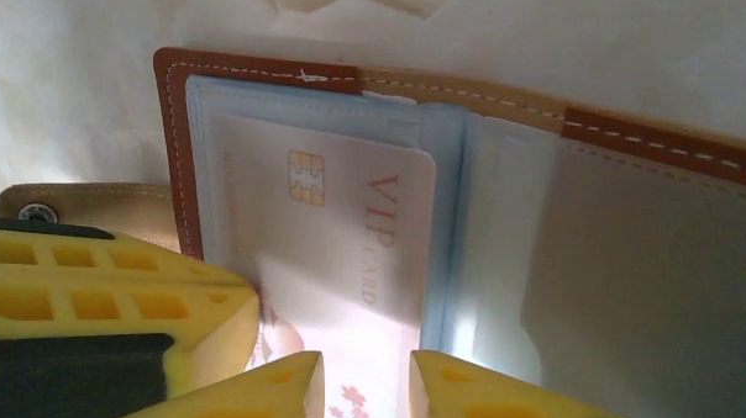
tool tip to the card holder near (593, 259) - 4.8 centimetres
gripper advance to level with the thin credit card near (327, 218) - 2.3 centimetres
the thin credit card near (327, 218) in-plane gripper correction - left 0.8 centimetres / up 2.2 centimetres
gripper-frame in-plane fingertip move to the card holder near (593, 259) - right 4.2 centimetres / up 2.1 centimetres
